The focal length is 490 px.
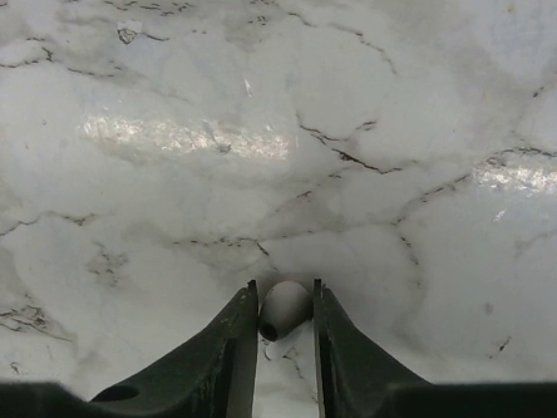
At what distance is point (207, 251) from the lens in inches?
6.03

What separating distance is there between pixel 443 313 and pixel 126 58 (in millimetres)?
115

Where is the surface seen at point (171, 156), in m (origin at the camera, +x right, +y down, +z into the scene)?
(-0.030, -0.015, 0.143)

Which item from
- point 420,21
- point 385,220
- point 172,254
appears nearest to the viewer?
point 420,21

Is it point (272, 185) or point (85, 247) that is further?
point (85, 247)

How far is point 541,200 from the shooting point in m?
0.124

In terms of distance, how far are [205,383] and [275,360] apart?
0.295ft

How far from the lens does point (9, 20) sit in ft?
0.452

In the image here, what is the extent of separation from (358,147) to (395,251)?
32 mm

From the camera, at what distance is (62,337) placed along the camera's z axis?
0.183 m

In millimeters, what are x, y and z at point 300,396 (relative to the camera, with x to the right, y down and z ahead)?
(8, 65, 169)

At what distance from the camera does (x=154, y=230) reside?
15.4 centimetres

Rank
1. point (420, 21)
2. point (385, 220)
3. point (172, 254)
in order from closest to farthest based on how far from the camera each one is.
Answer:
point (420, 21), point (385, 220), point (172, 254)

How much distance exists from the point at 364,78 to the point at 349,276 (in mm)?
57

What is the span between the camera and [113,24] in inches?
5.19

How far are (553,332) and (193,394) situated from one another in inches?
4.50

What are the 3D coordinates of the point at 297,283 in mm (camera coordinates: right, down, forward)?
(6, 23, 150)

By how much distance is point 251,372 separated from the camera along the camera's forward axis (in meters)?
0.128

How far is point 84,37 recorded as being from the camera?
0.442ft

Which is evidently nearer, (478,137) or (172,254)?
(478,137)

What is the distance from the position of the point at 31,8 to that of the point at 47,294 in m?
0.094

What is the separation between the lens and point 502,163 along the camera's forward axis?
123 mm
